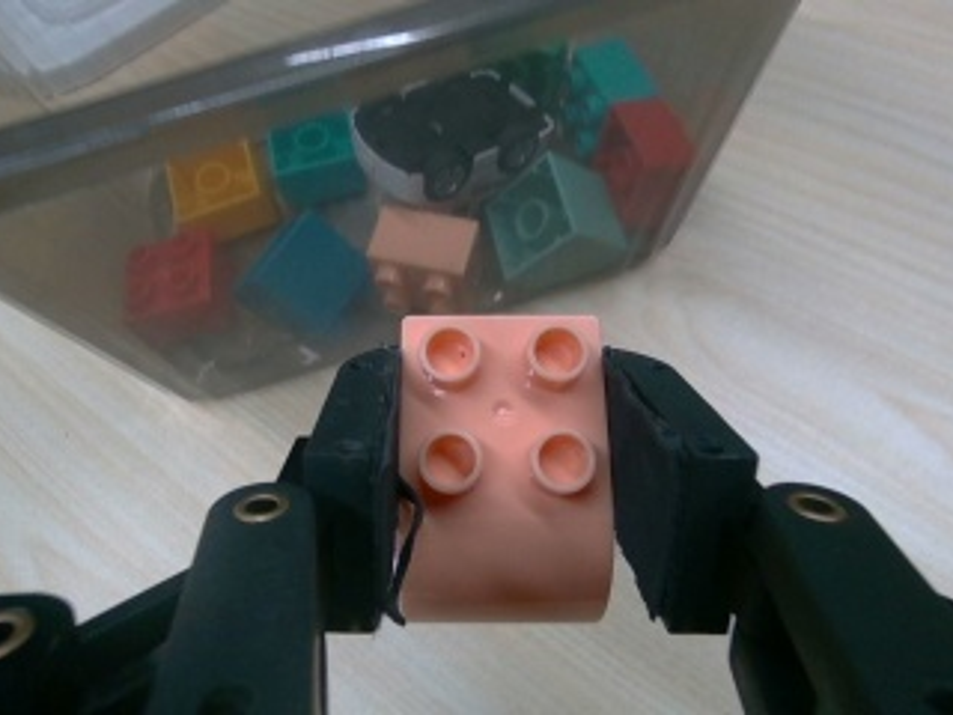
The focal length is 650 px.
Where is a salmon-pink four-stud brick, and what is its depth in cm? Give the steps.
Position in the image: (501, 478)
Edge pixels: (507, 317), (507, 621)
Apparent span = 621 - 317 = 304 px
Actual span ≈ 4.6 cm
Depth = focal length × actual span / apparent span = 650 × 4.6 / 304 = 9.8 cm
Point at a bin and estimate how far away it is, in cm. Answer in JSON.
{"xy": [25, 254], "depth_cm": 13.2}
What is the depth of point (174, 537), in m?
0.205
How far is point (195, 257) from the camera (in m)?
0.149
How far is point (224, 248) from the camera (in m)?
0.149
